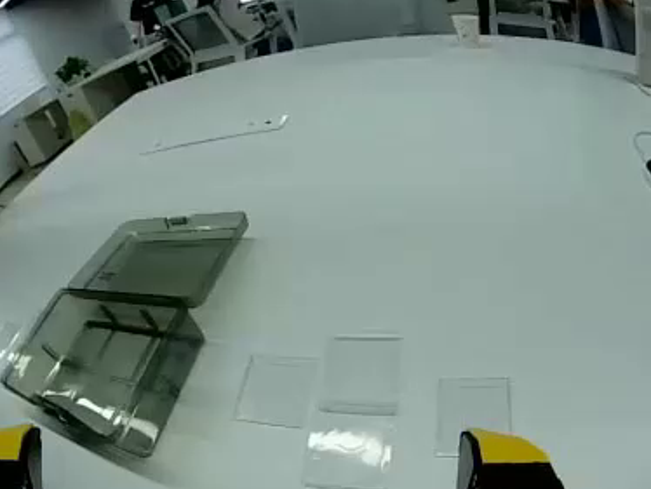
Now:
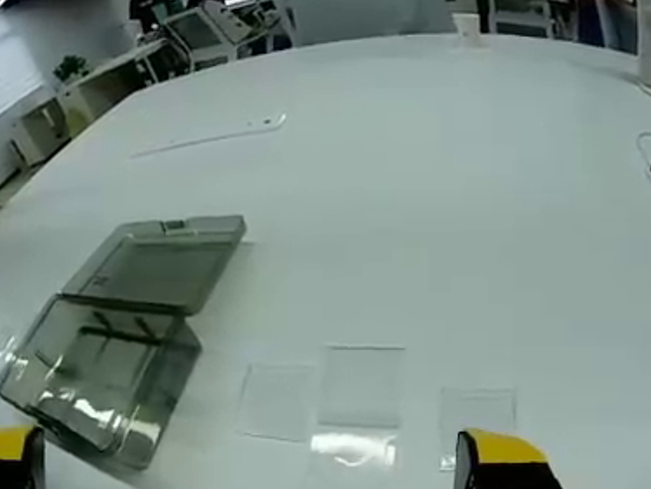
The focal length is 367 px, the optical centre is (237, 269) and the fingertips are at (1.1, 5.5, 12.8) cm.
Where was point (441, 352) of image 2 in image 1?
[438, 343]
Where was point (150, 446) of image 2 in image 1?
[153, 435]
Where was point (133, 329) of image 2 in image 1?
[138, 322]
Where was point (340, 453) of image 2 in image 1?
[340, 440]
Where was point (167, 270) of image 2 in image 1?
[171, 265]
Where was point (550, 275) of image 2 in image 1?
[546, 270]
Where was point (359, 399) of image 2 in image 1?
[358, 387]
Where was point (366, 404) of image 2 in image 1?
[365, 392]
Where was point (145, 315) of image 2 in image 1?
[150, 308]
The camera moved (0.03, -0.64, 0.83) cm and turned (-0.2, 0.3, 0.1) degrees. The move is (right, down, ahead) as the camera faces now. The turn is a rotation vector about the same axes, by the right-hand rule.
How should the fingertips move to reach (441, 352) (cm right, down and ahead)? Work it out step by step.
Match in image 1: (438, 343)
Lens distortion: too large to triangulate
Depth by eye ~ 21.4 cm
Right of the camera ~ 13.6 cm
Down from the camera ~ 5.5 cm
Offset = (right, down, depth) - fingertips = (13.6, 5.5, 21.4) - (1.1, 5.5, 12.8) = (12.5, 0.0, 8.6) cm
Would the fingertips close on that exact spot? no
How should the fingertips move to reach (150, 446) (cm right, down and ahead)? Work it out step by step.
Match in image 1: (153, 435)
Lens distortion: too large to triangulate
Depth by eye ~ 22.6 cm
Right of the camera ~ -6.0 cm
Down from the camera ~ 12.1 cm
Offset = (right, down, depth) - fingertips = (-6.0, 12.1, 22.6) - (1.1, 5.5, 12.8) = (-7.1, 6.6, 9.8) cm
Would the fingertips close on that exact spot? no
